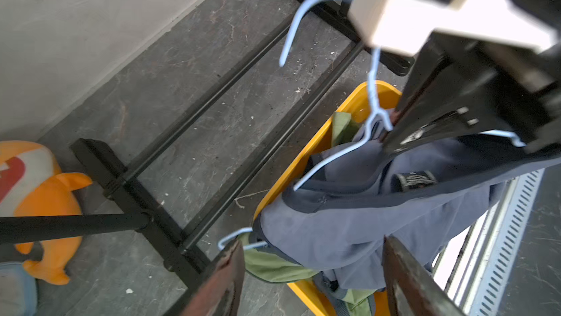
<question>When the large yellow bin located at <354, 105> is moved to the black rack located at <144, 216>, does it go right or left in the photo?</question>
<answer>left</answer>
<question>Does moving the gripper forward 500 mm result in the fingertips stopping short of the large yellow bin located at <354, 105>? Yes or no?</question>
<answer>no</answer>
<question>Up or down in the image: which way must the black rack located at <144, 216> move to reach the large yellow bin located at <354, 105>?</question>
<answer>up</answer>
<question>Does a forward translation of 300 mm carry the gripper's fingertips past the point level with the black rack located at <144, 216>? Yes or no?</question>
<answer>yes</answer>
